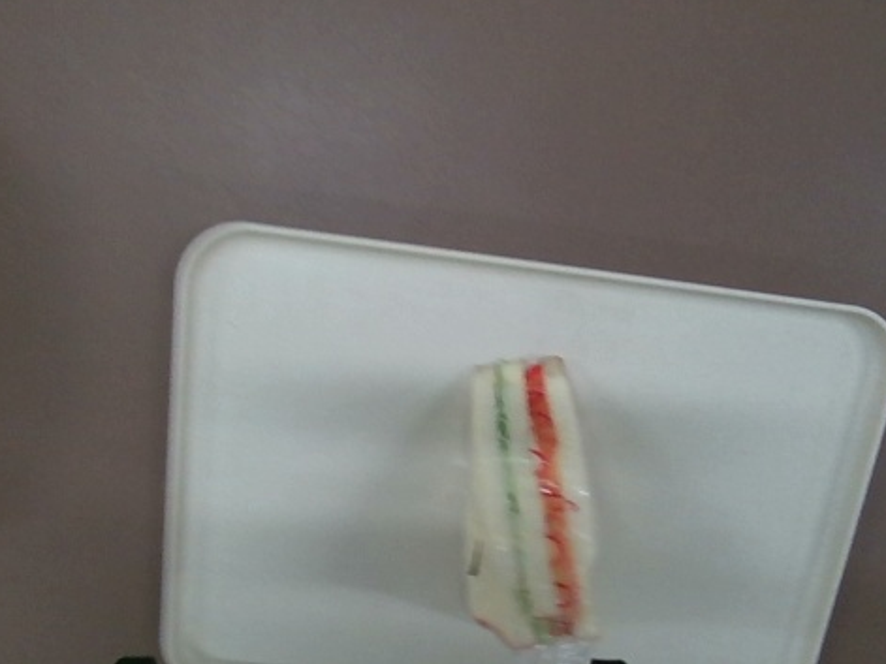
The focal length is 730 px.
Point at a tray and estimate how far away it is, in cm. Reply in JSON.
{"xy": [316, 463], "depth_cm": 39.9}
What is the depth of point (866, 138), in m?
0.365
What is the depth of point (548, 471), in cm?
35.0
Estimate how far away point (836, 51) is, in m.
0.355
